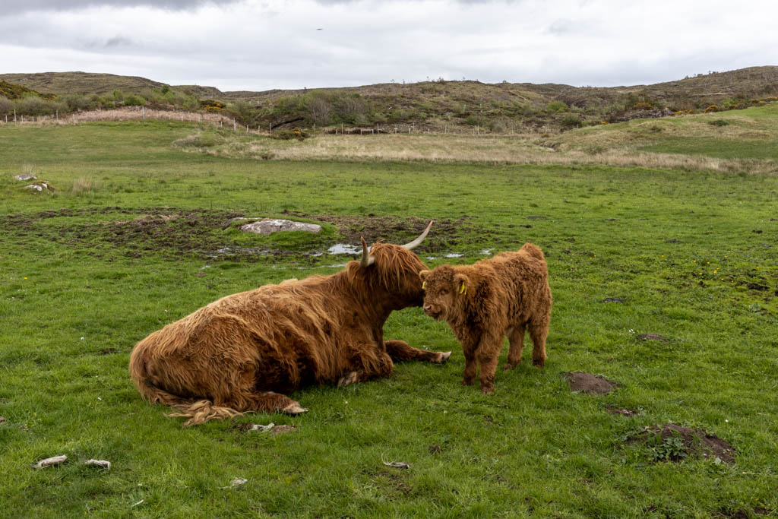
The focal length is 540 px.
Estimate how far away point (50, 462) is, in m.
4.57
